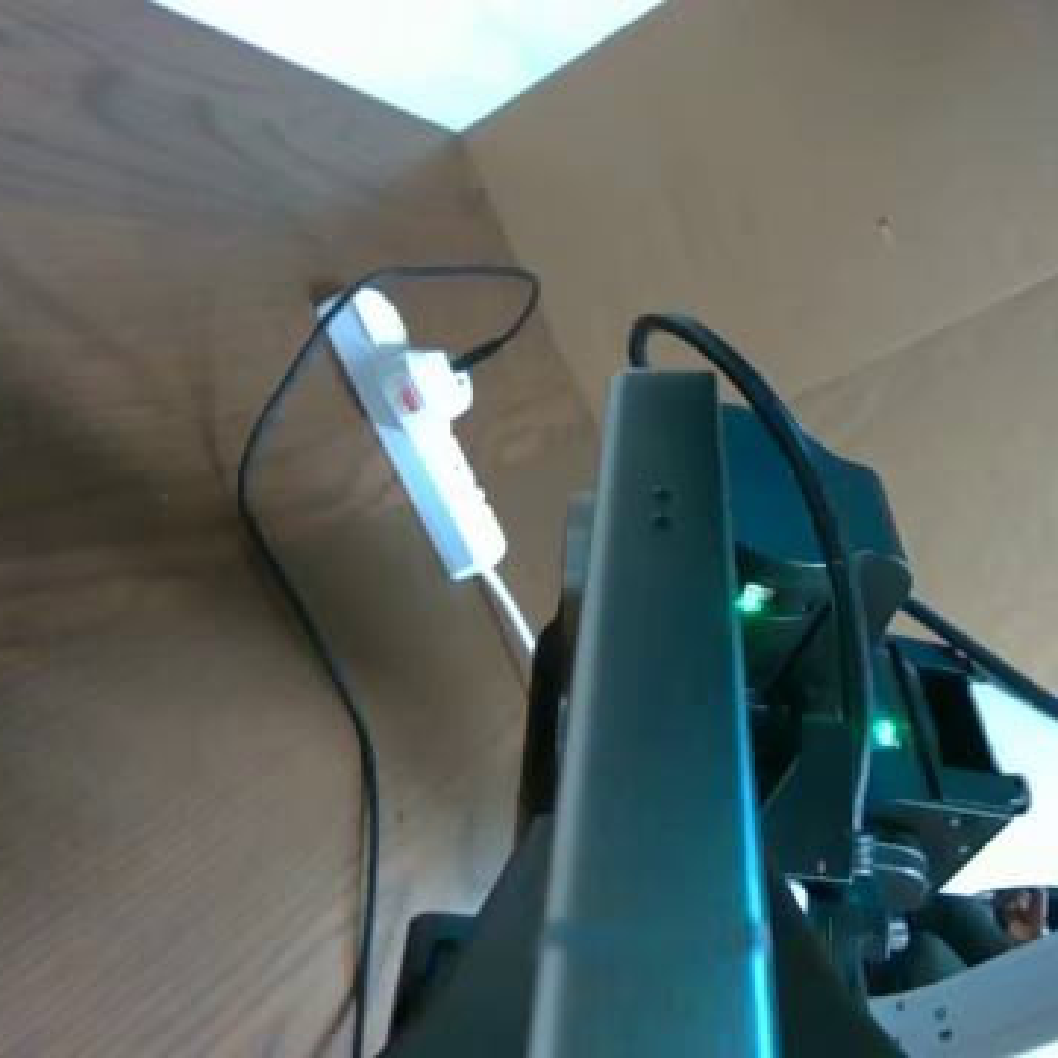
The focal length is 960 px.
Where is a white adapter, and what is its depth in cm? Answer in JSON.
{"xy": [409, 386], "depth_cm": 62.2}
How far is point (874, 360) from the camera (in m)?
0.998
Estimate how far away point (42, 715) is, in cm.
34.9
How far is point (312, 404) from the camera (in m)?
0.591
